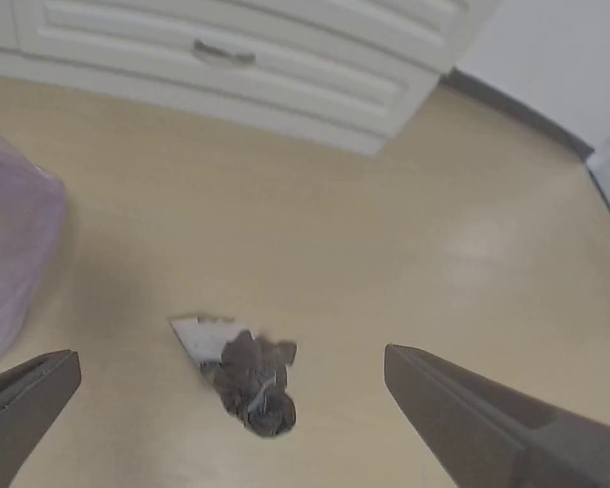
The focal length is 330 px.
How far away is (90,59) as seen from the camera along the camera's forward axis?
0.455 meters

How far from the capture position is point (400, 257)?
66.6 cm

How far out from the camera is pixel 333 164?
2.340 ft

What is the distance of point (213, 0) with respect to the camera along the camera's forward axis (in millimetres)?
404

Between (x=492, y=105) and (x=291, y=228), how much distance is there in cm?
132.1

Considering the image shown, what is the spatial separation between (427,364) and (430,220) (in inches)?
28.46

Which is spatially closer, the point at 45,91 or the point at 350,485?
the point at 350,485

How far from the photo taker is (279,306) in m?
0.510

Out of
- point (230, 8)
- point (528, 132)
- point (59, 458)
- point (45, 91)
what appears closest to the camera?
point (59, 458)

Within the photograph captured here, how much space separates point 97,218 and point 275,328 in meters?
0.317

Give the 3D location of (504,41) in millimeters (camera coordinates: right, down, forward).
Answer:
(806, -721, 1070)

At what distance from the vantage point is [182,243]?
1.597ft

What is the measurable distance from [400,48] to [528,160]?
41.03 inches

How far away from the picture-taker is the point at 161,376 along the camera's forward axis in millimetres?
392

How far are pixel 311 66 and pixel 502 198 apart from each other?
75.2 centimetres

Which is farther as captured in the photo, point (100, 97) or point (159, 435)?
point (100, 97)

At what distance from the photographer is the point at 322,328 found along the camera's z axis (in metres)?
0.525

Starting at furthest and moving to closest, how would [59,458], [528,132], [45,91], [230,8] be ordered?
[528,132] → [45,91] → [230,8] → [59,458]

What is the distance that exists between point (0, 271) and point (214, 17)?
1.532 feet

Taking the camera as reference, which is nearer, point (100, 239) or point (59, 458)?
point (59, 458)

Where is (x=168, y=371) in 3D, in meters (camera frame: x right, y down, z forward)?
(-0.168, 0.171, 0.399)

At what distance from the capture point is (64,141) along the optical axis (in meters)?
0.462

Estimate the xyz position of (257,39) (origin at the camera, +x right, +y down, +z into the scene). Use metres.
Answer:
(-0.066, -0.334, 0.479)
